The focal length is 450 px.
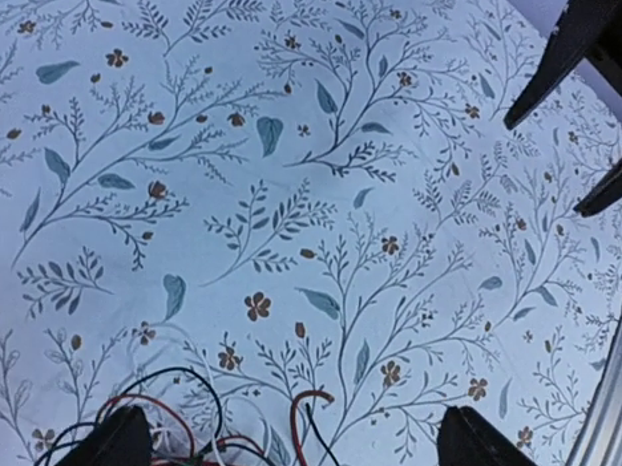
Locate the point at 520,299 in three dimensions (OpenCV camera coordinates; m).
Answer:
(0.170, 0.056, 0.340)

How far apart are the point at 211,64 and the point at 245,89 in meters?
0.033

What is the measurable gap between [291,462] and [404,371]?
94 mm

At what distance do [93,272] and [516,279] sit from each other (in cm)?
31.1

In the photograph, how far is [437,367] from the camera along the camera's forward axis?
293 mm

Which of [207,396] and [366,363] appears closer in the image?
[207,396]

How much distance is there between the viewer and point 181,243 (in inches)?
10.27

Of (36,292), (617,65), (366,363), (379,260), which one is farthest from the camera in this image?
(379,260)

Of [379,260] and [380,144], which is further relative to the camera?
[380,144]

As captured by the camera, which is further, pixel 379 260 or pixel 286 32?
pixel 286 32

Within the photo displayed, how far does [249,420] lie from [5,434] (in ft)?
0.447

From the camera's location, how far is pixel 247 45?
0.332 metres

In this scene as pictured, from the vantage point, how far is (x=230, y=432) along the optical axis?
0.764 feet

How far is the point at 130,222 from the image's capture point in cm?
25.3

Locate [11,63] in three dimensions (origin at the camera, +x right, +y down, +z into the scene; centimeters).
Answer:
(-21.2, -11.8, 25.6)

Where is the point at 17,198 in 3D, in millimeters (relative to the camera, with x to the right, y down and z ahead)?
(-175, -18, 231)

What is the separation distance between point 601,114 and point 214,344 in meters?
0.565

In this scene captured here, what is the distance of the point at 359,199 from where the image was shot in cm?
31.7

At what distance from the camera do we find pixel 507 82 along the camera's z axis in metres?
0.444

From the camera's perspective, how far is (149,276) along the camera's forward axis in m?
0.247

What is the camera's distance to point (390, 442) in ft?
0.860

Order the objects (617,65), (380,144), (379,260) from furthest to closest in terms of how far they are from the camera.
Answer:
(380,144) > (379,260) > (617,65)

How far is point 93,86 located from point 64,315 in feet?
0.510
